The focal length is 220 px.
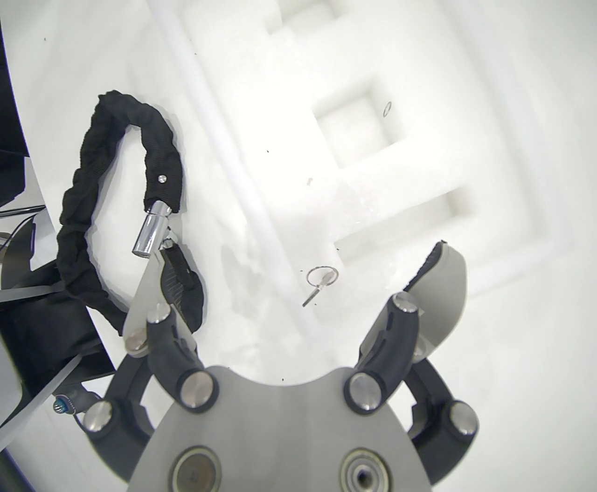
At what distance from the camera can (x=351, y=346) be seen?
207 mm

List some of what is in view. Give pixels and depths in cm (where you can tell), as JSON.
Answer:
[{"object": "chain lock", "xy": [77, 220]}, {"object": "smooth chrome cylinder", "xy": [149, 229], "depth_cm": 18.0}, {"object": "small flat metal key", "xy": [326, 277]}]

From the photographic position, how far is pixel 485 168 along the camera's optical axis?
0.493 ft

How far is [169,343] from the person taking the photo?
70 mm

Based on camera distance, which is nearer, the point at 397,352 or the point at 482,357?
the point at 397,352

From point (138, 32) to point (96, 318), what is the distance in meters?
0.303

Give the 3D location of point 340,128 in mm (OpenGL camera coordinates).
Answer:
(37, 78, -159)

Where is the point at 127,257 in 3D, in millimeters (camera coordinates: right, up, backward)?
(-168, -23, -226)

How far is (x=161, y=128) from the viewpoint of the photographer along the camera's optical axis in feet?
0.621

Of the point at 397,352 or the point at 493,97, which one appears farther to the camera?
the point at 493,97

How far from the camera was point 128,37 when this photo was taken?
0.659ft

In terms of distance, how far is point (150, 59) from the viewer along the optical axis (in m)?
0.201

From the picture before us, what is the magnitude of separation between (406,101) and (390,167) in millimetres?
49

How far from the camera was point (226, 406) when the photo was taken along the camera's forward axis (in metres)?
0.055

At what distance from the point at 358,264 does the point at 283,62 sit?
0.158 m

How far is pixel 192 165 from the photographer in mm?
207

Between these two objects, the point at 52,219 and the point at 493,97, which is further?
the point at 52,219
